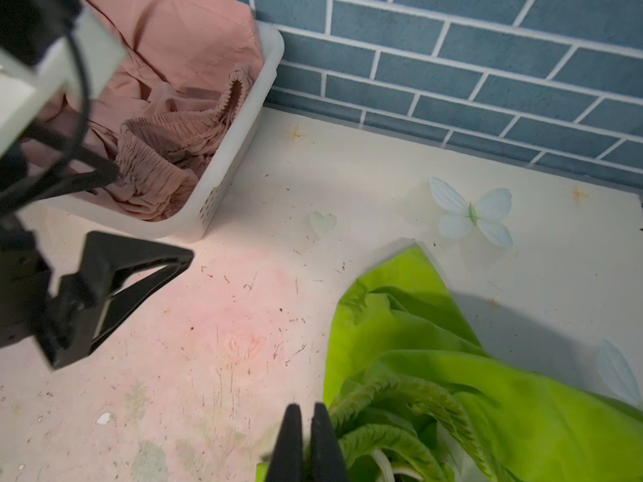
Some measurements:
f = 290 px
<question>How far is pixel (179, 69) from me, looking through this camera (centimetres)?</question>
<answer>37.0</answer>
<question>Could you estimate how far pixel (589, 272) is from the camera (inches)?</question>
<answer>14.0</answer>
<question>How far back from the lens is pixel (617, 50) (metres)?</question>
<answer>0.309</answer>
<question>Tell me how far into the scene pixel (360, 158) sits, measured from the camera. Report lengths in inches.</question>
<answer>15.7</answer>
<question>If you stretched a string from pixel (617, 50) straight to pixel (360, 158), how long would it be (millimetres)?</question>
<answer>261</answer>
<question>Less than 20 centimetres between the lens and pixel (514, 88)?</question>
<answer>nope</answer>
